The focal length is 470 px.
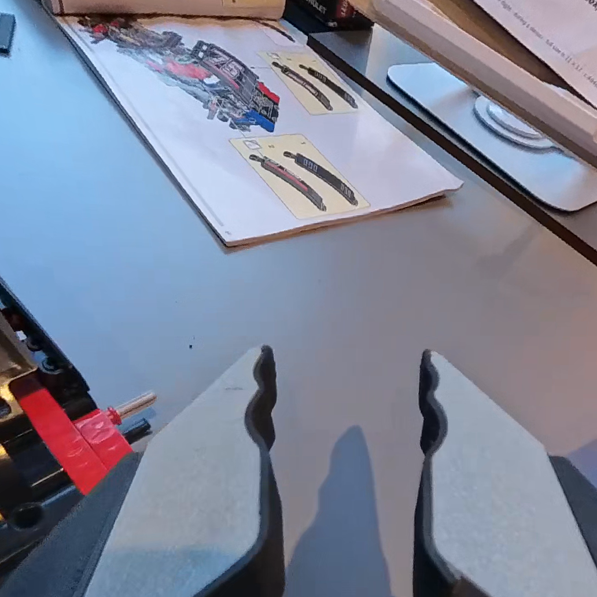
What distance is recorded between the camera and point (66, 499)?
114mm

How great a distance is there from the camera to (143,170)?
0.300m

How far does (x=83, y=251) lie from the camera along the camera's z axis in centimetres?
24.4

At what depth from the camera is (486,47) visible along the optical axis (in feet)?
1.113

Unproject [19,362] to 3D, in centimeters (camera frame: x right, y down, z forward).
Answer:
(-7.0, 1.8, 12.6)

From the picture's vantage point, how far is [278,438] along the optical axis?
0.189 m

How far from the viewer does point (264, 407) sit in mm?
108

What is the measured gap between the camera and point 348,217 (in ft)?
1.014

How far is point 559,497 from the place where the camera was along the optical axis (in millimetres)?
73

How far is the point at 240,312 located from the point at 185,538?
169 millimetres

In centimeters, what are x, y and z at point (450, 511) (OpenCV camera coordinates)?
(2.6, 3.7, 7.2)

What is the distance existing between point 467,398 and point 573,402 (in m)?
0.177

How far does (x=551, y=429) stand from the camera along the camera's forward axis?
0.721 feet

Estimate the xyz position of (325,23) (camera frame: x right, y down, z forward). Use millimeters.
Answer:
(32, -258, 528)
